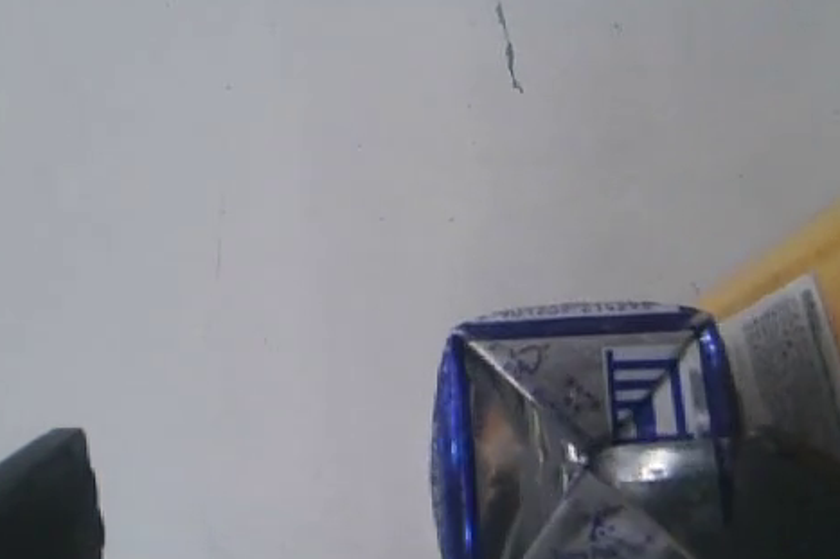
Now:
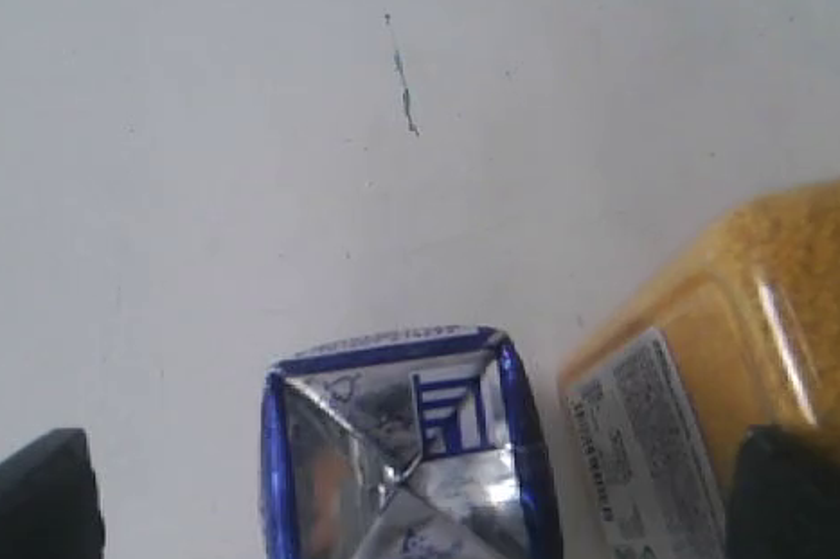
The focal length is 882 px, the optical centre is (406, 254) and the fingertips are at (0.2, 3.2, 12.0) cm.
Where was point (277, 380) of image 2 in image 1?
[460, 343]
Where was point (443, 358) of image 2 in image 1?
[639, 336]
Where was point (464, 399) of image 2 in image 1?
[660, 382]
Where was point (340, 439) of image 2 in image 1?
[520, 413]
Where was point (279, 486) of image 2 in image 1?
[458, 455]
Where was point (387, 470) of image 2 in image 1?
[570, 450]
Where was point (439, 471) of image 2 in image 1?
[631, 457]
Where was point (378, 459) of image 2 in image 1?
[563, 437]
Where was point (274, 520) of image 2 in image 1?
[451, 491]
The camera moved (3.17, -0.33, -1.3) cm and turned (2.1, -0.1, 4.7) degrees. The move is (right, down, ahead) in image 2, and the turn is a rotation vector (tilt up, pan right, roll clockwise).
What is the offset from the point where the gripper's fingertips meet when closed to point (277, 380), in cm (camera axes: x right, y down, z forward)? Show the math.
In image 1: (460, 343)
Lens distortion: small
Corrected for the turn = (460, 343) rotated by (-2.1, 0.1, -4.7) degrees = (470, 371)
Shift in x = 470 − 277 = 193 px
Pixels from centre = 470 − 406 = 64 px
Depth = (focal length × move right − pixels from centre × move ahead) / shift = (882 × 3.17 − 64 × (-1.3)) / 193 = (2795.94 − (-83.2)) / 193 = 2879.14 / 193 = 14.9 cm
Right of the camera = (x − centre x) × depth / focal length = (277 − 406) × 14.9 / 882 = -2.2 cm
Down from the camera = (y − centre y) × depth / focal length = (380 − 254) × 14.9 / 882 = 2.1 cm
From the fingertips = (right, down, depth) − fingertips = (-2.2, 2.1, 14.9) − (0.2, 3.2, 12.0) = (-2.4, -1.1, 2.9) cm
Is that point where the fingertips would close? no
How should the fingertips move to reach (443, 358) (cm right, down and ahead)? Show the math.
In image 1: (639, 336)
Lens distortion: small
Corrected for the turn = (639, 336) rotated by (-2.1, 0.1, -4.7) degrees = (649, 349)
Shift in x = 649 − 443 = 206 px
Pixels from centre = 649 − 406 = 243 px
Depth = (focal length × move right − pixels from centre × move ahead) / shift = (882 × 3.17 − 243 × (-1.3)) / 206 = (2795.94 − (-315.9)) / 206 = 3111.84 / 206 = 15.1 cm
Right of the camera = (x − centre x) × depth / focal length = (443 − 406) × 15.1 / 882 = 0.6 cm
Down from the camera = (y − centre y) × depth / focal length = (358 − 254) × 15.1 / 882 = 1.8 cm
From the fingertips = (right, down, depth) − fingertips = (0.6, 1.8, 15.1) − (0.2, 3.2, 12.0) = (0.4, -1.4, 3.1) cm
Is that point where the fingertips would close? no
